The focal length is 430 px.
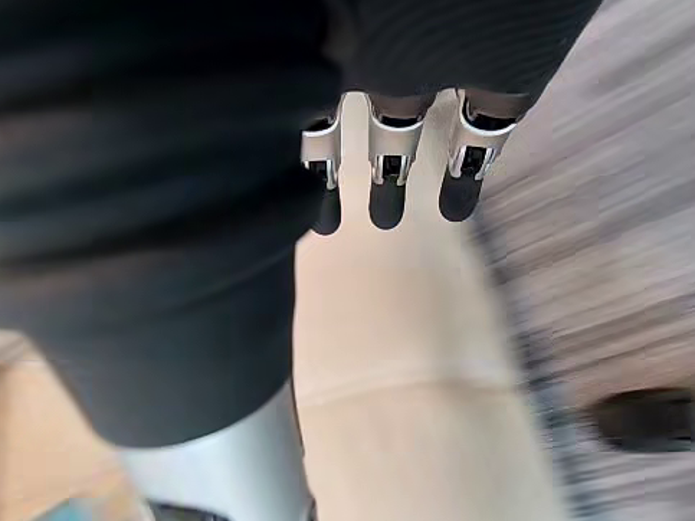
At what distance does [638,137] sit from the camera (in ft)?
1.80

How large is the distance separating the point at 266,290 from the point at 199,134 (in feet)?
0.07

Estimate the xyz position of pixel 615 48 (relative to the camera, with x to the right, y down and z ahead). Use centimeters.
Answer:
(36.3, -28.7, 58.4)

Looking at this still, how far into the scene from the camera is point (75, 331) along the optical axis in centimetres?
5.2

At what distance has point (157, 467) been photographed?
6.4 centimetres

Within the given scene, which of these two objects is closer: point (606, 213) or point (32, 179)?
point (32, 179)

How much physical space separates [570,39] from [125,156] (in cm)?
7.3

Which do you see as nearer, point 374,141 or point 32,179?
point 32,179

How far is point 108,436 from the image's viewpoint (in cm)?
6.3

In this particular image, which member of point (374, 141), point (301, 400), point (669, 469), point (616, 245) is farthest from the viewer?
point (616, 245)

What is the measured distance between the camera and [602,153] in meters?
0.57

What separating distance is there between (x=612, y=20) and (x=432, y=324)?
20.70 inches

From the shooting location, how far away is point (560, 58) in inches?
3.11

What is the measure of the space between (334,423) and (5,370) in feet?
1.68

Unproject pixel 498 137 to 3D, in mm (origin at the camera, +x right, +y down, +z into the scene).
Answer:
(47, -38, 134)

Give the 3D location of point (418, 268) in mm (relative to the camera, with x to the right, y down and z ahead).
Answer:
(67, 7, 407)

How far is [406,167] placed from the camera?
0.17 metres

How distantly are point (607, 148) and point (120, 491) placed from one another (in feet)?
2.17

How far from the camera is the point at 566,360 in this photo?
54.8 cm

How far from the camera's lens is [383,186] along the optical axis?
174 millimetres

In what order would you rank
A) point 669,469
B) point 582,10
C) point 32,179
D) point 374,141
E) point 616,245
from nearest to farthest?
point 32,179 < point 582,10 < point 374,141 < point 669,469 < point 616,245

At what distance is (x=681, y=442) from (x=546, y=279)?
227mm

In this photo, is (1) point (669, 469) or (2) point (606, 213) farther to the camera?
(2) point (606, 213)
